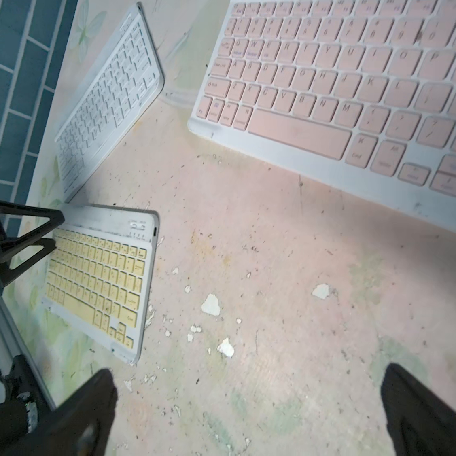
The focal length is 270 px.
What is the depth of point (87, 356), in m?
0.34
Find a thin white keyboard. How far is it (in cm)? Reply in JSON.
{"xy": [126, 85], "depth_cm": 36.1}
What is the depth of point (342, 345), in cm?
17.6
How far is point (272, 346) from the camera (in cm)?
20.3
